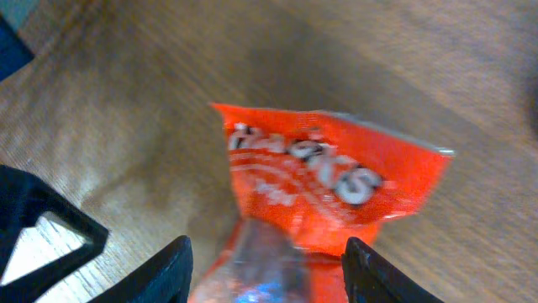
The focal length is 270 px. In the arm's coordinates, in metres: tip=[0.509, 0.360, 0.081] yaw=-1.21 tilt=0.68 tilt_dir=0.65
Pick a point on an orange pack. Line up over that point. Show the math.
Orange pack: at (359, 188)
Where the gripper would land: (288, 238)
Gap right in the picture ~ 0.036 m
Gap up in the picture ~ 0.025 m
Picture right, in the arm's axes = (cos(yaw), sin(yaw)) = (cos(-1.21), sin(-1.21)) = (0.353, -0.936)
Picture up, in the arm's axes = (-sin(yaw), cos(yaw)) = (0.936, 0.353)
Move = gap right * picture right + gap up * picture up = 0.036 * (0.353, -0.936) + 0.025 * (0.936, 0.353) = (0.036, -0.025) m
Goal = tip + move = (0.509, 0.360) + (0.036, -0.025) = (0.545, 0.335) m
Distance to move = sqrt(0.036**2 + (-0.025)**2) = 0.044 m
Already lined up (within 0.02 m)? 0.044 >= 0.02, so no
